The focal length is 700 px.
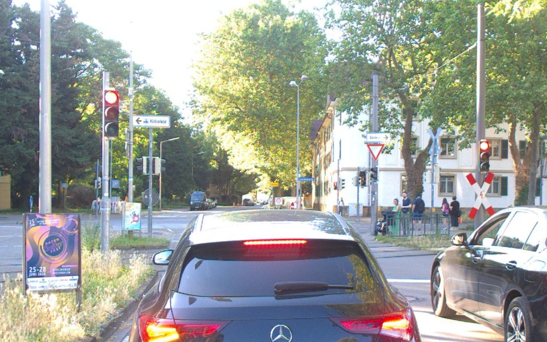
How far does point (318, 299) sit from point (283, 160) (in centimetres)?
6204

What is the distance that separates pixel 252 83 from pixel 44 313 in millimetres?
54477

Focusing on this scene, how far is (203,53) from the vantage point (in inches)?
2581

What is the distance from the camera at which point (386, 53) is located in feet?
164

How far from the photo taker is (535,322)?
6016 mm

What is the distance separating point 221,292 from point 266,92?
58000mm

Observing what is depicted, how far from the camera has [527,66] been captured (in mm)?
34047

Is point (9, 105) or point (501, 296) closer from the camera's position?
point (501, 296)

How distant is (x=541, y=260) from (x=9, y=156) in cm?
5322

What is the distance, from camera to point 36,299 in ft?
27.3

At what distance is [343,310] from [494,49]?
32717mm

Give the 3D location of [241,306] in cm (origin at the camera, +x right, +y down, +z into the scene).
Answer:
(-17, 67, 362)

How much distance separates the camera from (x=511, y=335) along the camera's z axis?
6.49 meters

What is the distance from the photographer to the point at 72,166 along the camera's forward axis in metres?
59.1

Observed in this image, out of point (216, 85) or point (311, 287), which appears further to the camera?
point (216, 85)

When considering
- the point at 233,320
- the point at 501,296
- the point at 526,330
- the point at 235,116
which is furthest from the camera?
the point at 235,116

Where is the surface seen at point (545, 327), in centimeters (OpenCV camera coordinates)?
(222, 122, 571)

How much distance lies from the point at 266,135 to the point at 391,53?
2080 centimetres

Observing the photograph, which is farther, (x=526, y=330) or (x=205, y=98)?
(x=205, y=98)

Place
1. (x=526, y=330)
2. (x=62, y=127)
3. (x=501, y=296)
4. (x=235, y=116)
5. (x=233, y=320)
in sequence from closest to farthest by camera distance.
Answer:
(x=233, y=320), (x=526, y=330), (x=501, y=296), (x=62, y=127), (x=235, y=116)

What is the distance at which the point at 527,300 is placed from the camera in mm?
6197

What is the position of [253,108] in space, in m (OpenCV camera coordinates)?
(-1.83, -5.33, 62.94)

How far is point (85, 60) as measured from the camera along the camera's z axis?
210ft
